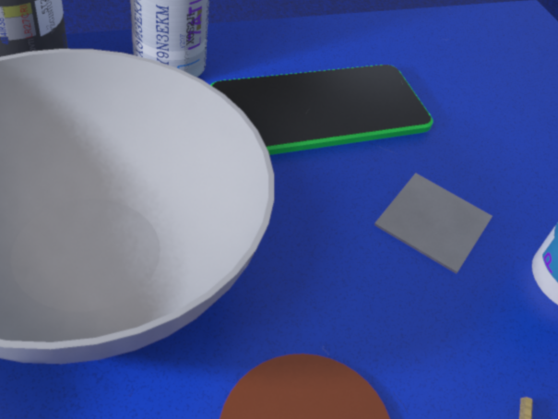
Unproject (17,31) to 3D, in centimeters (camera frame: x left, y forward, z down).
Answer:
(15.8, 40.6, -10.8)

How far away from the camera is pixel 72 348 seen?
26.6cm

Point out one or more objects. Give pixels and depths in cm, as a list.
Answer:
- phone [328, 106]: 48.3 cm
- tile [434, 222]: 42.7 cm
- bowl [77, 203]: 39.7 cm

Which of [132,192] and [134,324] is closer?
[134,324]

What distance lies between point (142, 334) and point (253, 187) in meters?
0.115

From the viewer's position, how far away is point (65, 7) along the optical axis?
210.9cm

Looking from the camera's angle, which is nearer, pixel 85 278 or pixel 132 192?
pixel 85 278

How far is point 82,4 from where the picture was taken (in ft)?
7.005

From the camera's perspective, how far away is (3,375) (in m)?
0.326

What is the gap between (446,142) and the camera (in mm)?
487

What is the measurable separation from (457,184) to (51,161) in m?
0.272

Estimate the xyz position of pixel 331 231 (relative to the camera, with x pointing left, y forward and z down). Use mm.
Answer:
(-34, 414, 14)

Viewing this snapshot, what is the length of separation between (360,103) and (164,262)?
0.668ft

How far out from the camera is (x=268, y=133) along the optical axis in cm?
45.4

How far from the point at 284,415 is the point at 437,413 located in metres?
0.083

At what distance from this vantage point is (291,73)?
517 mm

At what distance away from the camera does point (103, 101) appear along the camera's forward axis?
1.325 ft
